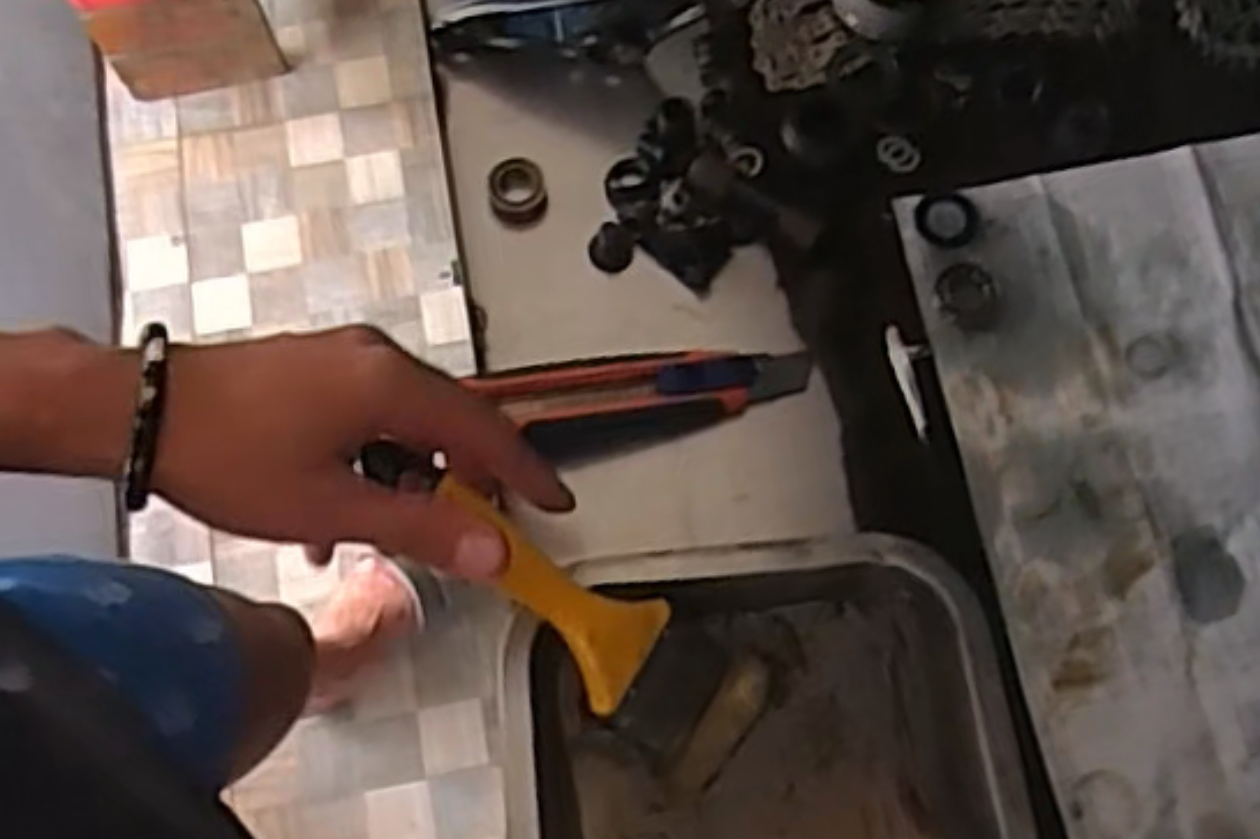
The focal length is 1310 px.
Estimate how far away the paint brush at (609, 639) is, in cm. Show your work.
Opposite edges: (378, 441), (722, 770)
Actual span across the line of sight ≈ 18.1 cm
Span in pixels = √((722 - 378)² + (770 - 441)²) = 476 px
Depth = focal length · actual span / span in pixels = 1310 · 18.1 / 476 = 49.8 cm
